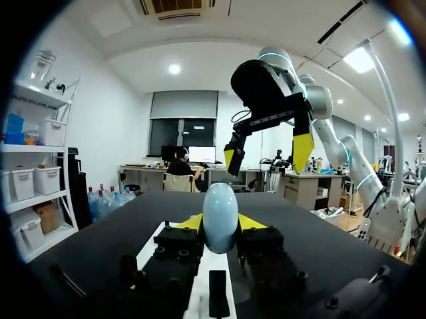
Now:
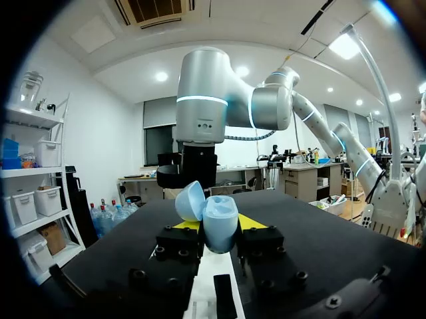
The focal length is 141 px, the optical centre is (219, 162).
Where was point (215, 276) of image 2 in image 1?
[210, 271]
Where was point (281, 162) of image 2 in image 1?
[284, 168]
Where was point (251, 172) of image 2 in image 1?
[253, 174]
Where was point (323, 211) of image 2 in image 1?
[322, 219]
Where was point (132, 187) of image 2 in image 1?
[132, 176]
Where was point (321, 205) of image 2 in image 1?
[319, 215]
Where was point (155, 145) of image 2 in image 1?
[160, 137]
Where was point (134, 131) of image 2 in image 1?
[140, 120]
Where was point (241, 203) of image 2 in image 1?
[241, 202]
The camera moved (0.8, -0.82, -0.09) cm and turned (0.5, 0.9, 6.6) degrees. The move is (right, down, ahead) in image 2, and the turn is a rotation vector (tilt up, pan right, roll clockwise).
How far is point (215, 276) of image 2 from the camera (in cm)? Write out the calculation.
Match in image 1: (210, 271)
Lens distortion: too large to triangulate
Depth by eye ≈ 12.8 cm
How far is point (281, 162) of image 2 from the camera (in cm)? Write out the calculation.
Match in image 1: (284, 168)
Lens distortion: too large to triangulate
Depth by eye ≈ 199.5 cm
